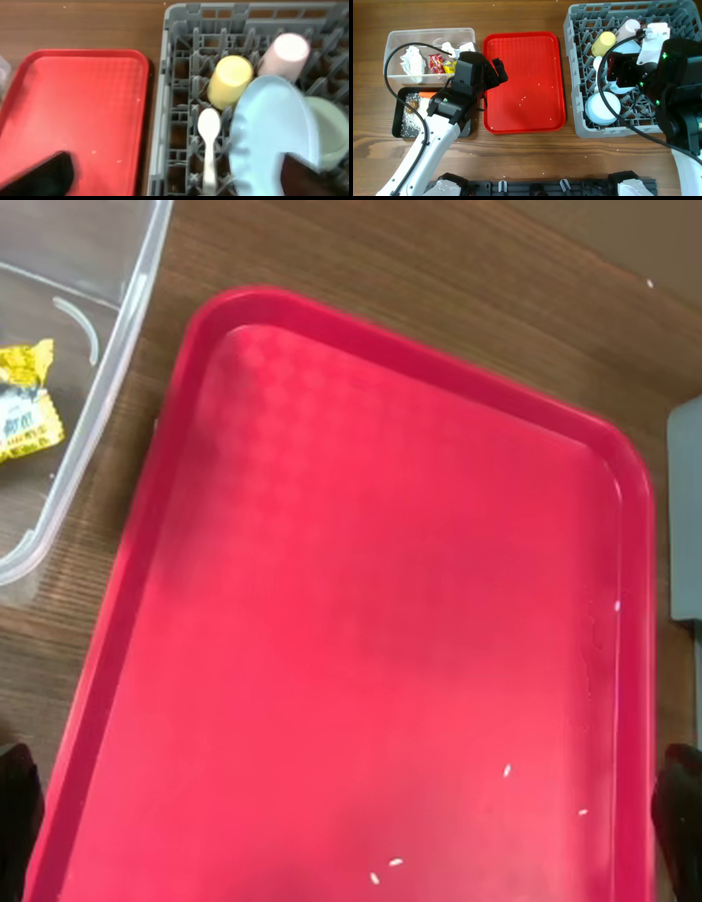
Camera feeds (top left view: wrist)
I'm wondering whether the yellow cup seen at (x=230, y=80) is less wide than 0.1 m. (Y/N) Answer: Y.
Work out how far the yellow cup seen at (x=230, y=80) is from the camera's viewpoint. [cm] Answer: Approximately 38.1 cm.
